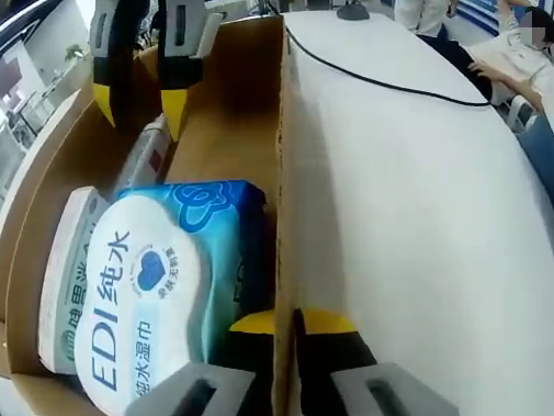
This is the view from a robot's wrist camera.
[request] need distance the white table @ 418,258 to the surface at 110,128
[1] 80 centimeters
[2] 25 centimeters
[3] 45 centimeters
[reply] 2
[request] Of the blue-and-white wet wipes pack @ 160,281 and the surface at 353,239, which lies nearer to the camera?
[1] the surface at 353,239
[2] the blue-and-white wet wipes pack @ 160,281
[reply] 2
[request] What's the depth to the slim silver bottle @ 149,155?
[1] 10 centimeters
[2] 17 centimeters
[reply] 2
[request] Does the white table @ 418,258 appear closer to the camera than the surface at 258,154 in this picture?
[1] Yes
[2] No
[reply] 1
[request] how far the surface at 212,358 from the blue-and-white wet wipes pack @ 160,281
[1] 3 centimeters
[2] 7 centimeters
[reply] 1
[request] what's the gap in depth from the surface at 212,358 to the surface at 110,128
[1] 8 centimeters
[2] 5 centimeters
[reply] 1
